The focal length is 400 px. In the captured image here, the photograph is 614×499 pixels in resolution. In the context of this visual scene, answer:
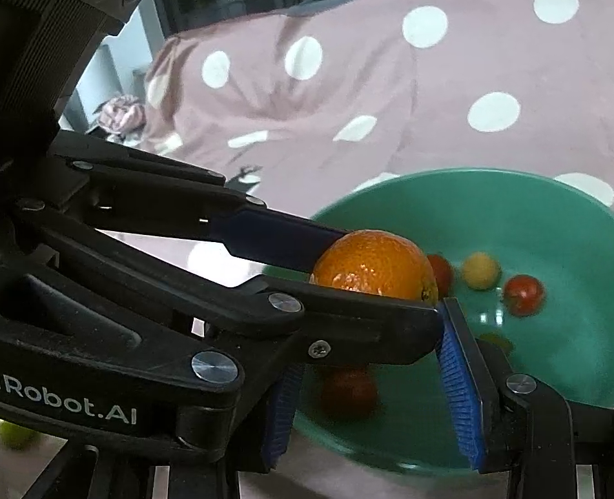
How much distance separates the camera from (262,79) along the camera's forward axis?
2.089 feet

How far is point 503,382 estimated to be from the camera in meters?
0.07

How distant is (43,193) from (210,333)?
5.5 centimetres

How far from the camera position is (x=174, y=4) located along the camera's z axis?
127.9cm

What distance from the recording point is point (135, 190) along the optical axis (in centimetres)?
11.9

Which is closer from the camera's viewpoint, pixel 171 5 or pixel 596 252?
pixel 596 252

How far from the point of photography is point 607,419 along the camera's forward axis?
6.1 cm

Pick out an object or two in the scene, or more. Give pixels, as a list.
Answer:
- green fruit [17, 432]

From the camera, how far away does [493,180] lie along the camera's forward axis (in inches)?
9.51

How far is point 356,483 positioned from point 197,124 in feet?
2.25

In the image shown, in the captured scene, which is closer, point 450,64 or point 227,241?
point 227,241

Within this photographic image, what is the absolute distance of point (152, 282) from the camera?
0.228 ft

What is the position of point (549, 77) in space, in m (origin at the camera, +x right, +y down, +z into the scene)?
(0.302, -0.216, 0.401)

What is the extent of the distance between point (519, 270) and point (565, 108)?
282 mm

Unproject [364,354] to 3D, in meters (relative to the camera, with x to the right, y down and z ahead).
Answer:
(0.013, 0.025, 0.090)

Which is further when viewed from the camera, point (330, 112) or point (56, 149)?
point (330, 112)

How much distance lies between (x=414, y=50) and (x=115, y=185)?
524 millimetres

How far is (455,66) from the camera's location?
482 mm
